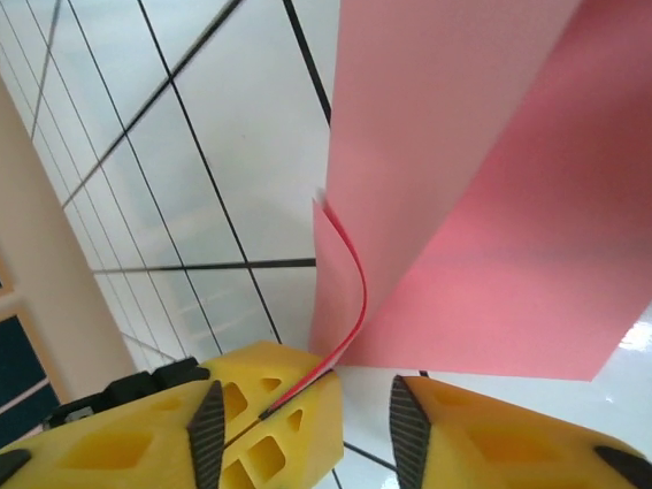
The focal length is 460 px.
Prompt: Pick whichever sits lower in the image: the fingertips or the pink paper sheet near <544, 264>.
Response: The fingertips

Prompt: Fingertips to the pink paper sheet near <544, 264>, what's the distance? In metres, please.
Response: Approx. 0.064 m

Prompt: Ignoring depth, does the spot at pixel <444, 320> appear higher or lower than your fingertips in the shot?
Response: Higher

